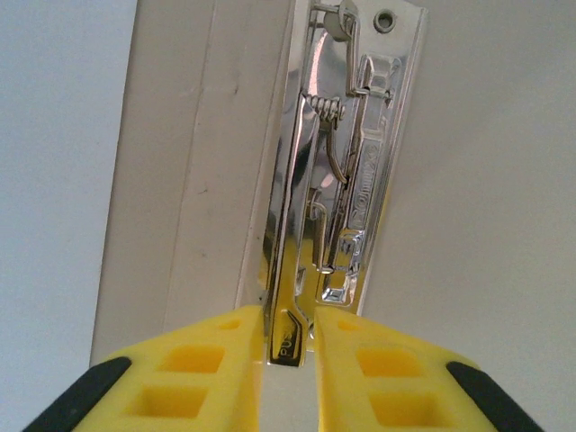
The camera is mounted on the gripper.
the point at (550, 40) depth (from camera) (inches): 4
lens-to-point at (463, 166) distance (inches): 4
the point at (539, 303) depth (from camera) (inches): 4
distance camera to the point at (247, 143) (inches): 4
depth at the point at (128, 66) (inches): 4
